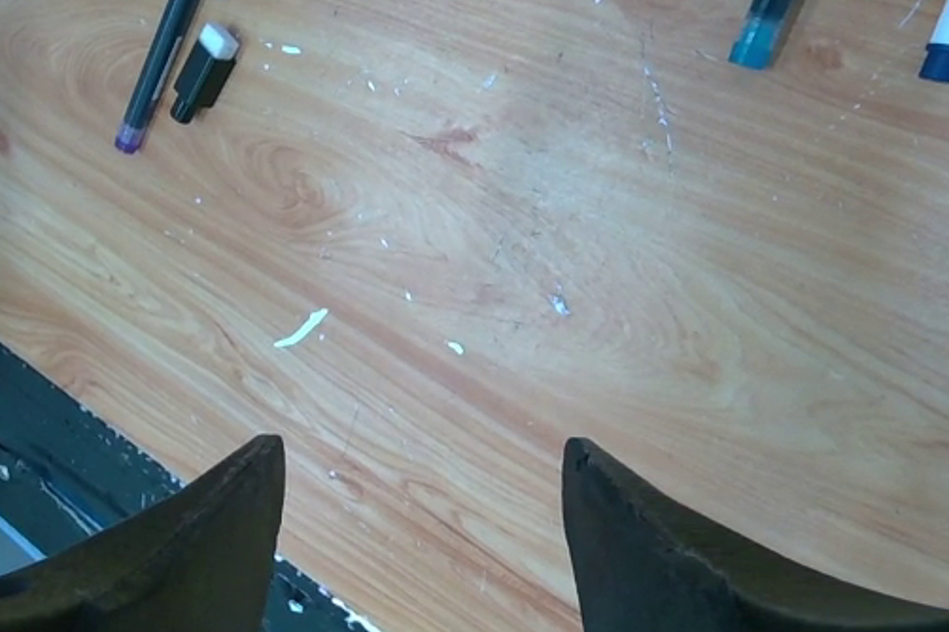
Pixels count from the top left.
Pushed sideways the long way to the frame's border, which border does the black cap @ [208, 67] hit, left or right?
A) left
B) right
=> B
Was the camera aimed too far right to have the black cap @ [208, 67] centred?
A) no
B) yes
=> B
